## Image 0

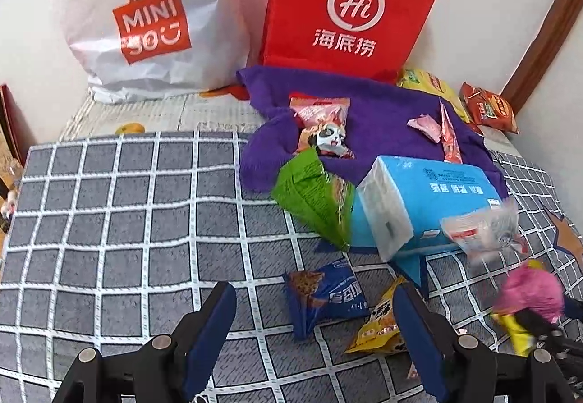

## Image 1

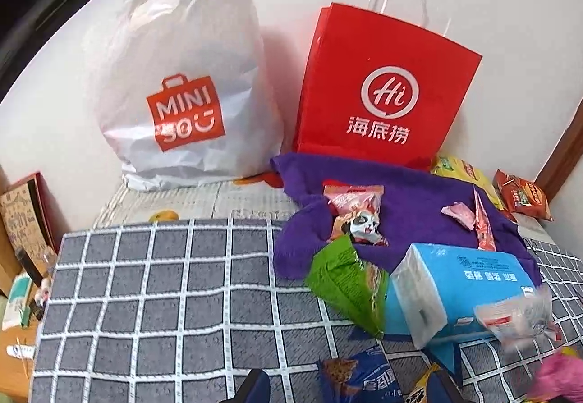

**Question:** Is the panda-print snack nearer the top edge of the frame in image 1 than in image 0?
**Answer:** no

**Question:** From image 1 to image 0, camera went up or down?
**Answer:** down

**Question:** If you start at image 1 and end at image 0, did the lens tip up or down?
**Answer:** down

